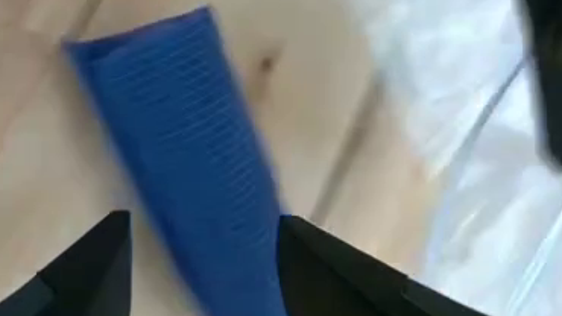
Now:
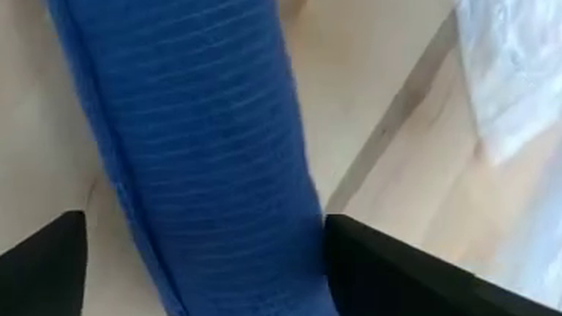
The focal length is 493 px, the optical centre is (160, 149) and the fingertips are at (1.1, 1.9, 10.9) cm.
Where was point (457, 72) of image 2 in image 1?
[388, 114]
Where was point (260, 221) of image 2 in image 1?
[252, 246]
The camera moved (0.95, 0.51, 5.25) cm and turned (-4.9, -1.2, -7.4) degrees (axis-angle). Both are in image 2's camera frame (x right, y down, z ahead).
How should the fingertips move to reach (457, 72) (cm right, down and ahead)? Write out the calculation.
Match in image 1: (388, 114)
Lens distortion: small
Corrected for the turn = (388, 114) rotated by (4.9, 1.2, 7.4) degrees = (408, 102)
Disparity in x = 408 - 457 = -49 px
Pixels from centre = 408 - 160 = 248 px
Depth = (focal length · move right - pixels from centre · move ahead) / disparity = (493 · 0.95 - 248 · 5.25) / (-49) = (468.35 - 1302) / (-49) = -833.65 / (-49) = 17.0 cm
Right of the camera ≈ 10.4 cm
Down from the camera ≈ -2.7 cm
Offset = (right, down, depth) - fingertips = (10.4, -2.7, 17.0) - (1.1, 1.9, 10.9) = (9.3, -4.6, 6.1) cm
Would the fingertips close on that exact spot? no
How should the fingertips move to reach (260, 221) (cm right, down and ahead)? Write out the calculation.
Match in image 1: (252, 246)
Lens distortion: small
Corrected for the turn = (252, 246) rotated by (4.9, 1.2, 7.4) degrees = (251, 215)
Disparity in x = 251 - 260 = -9 px, too small to triangulate
Depth ≈ 9.8 cm
Right of the camera = (x - centre x) · depth / focal length = (260 - 160) · 9.8 / 493 = 2.0 cm
Down from the camera = (y - centre y) · depth / focal length = (221 - 149) · 9.8 / 493 = 1.4 cm
Offset = (right, down, depth) - fingertips = (2.0, 1.4, 9.8) - (1.1, 1.9, 10.9) = (0.9, -0.5, -1.1) cm
Would the fingertips close on that exact spot? yes
